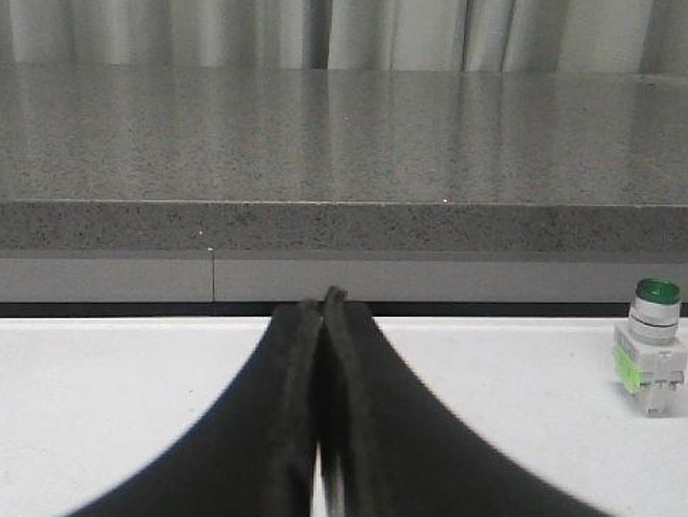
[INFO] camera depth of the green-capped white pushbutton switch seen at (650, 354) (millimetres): 415
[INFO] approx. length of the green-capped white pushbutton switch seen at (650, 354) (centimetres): 8.4
